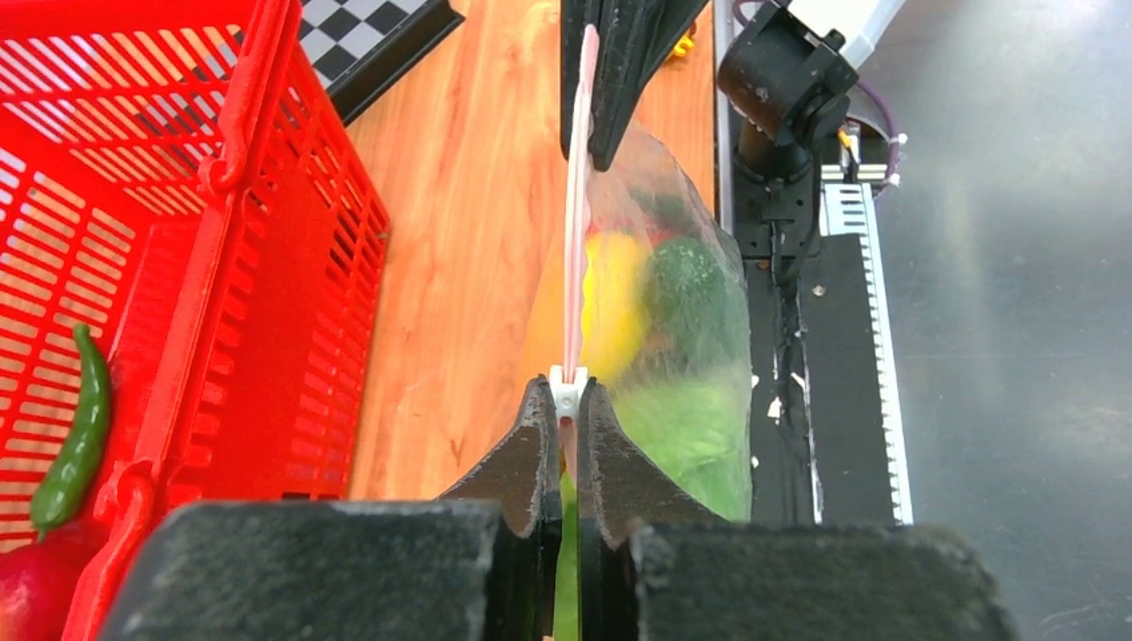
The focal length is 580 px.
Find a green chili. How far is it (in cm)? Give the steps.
Location: (60, 493)
Edges: (55, 527), (98, 352)
Size in pixels = sqrt((98 - 55)^2 + (527 - 352)^2) = 180 px
Physical size: about 14.0 cm
Distance from the camera = focal length * physical size / size in pixels = 580 * 14.0 / 180 = 45.1 cm
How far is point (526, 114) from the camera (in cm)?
56.7
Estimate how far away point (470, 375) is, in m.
0.48
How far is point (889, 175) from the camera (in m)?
0.49
